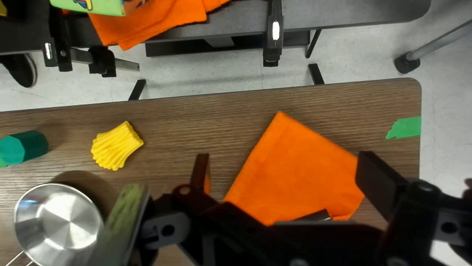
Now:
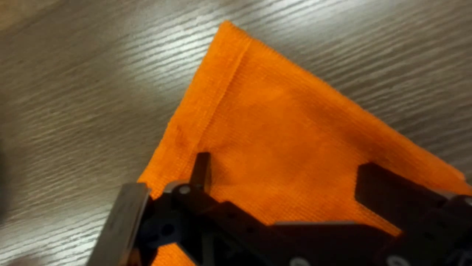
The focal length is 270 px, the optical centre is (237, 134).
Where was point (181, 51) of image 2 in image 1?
hidden
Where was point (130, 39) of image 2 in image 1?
hidden
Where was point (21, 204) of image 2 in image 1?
hidden
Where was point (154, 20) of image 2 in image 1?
hidden
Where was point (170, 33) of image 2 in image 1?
hidden
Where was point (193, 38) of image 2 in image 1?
hidden
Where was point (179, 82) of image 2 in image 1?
hidden
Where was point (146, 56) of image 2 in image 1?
hidden
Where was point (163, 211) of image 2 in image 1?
on the gripper
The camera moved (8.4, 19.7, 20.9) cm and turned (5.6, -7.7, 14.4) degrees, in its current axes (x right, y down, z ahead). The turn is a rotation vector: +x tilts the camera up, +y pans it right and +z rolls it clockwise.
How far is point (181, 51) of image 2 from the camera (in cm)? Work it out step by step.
Same point in image 1: hidden, so can't triangulate
Estimated depth ≈ 16.5 cm
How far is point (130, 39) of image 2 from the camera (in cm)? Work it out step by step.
Same point in image 1: hidden, so can't triangulate
Estimated depth ≈ 17.1 cm
